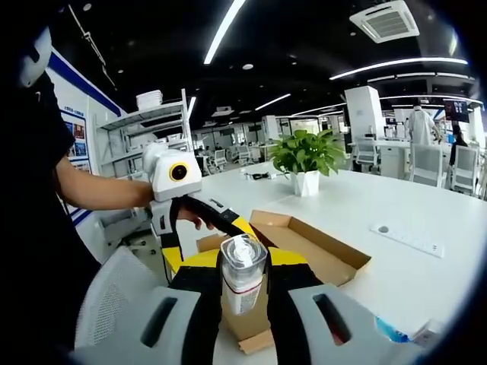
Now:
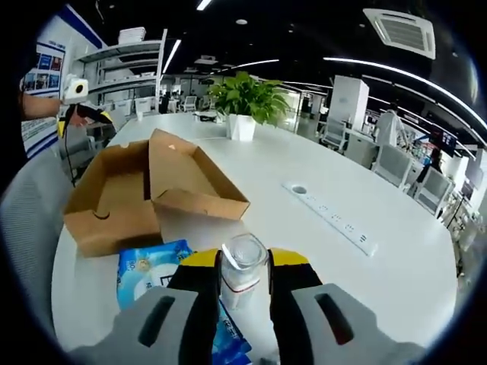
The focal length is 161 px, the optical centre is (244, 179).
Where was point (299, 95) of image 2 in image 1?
[317, 121]
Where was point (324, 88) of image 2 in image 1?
[338, 107]
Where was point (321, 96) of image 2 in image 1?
[337, 115]
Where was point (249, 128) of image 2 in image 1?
[315, 180]
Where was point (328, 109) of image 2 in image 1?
[349, 127]
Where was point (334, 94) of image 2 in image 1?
[350, 110]
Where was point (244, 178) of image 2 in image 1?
[342, 234]
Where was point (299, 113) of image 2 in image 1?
hidden
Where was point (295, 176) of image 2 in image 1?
[372, 216]
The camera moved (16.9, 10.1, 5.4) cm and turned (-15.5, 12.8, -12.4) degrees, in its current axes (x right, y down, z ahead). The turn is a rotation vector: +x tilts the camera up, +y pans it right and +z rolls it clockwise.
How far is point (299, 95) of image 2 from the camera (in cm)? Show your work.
Match in image 1: (317, 121)
Lens distortion: too large to triangulate
Depth ≈ 540.6 cm
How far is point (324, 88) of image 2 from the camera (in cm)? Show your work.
Match in image 1: (338, 107)
Lens distortion: too large to triangulate
Depth ≈ 489.7 cm
